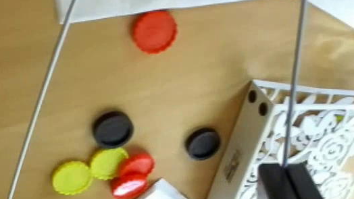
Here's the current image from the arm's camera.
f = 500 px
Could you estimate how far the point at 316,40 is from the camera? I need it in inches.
16.4 in
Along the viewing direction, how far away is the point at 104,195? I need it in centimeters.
43.5 cm
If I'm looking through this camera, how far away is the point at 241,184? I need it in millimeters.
427 mm
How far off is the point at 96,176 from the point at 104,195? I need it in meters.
0.027 m
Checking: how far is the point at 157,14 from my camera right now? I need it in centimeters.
34.9 cm
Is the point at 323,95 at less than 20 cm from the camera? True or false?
False
